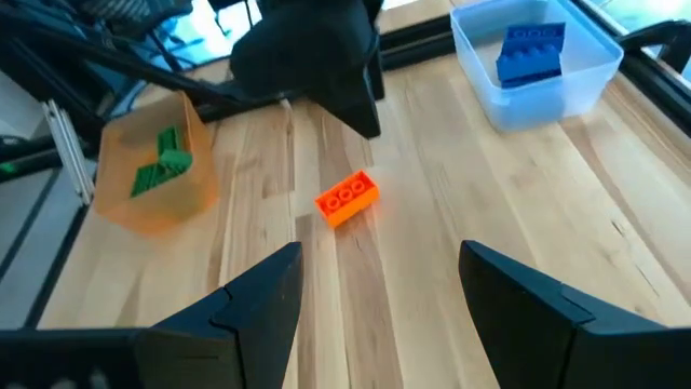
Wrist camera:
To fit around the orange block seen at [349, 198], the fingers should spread 3.7 cm.
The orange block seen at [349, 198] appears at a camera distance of 37.2 cm.
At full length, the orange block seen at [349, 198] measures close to 6.5 cm.
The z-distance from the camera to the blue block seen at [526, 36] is 42.0 cm.
